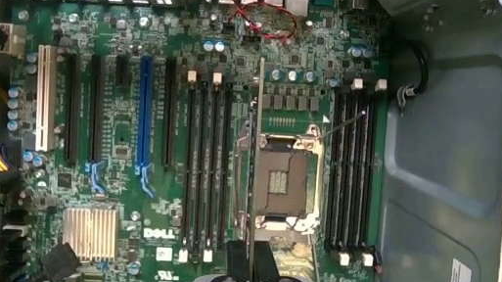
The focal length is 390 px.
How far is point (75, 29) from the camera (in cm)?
32.3
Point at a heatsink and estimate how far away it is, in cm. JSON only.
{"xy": [91, 228], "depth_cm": 32.5}
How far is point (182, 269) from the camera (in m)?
0.335
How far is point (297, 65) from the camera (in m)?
0.329
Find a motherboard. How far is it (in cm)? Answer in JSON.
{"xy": [136, 103], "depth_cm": 32.7}
